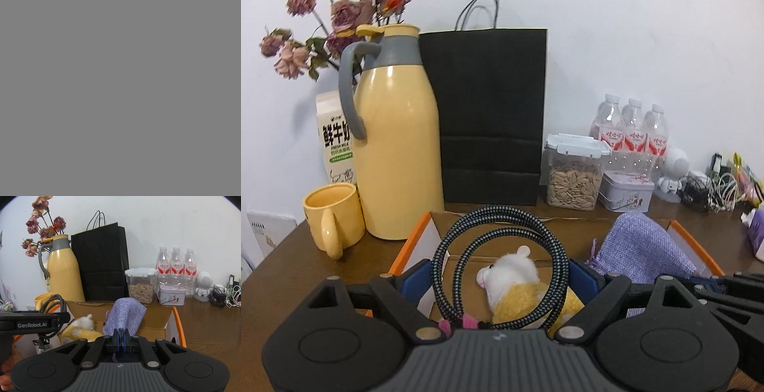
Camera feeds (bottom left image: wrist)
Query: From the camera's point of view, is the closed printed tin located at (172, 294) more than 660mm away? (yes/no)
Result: No
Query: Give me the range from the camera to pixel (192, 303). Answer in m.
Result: Maybe 0.401m.
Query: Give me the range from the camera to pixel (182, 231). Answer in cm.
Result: About 37.3cm from the camera.
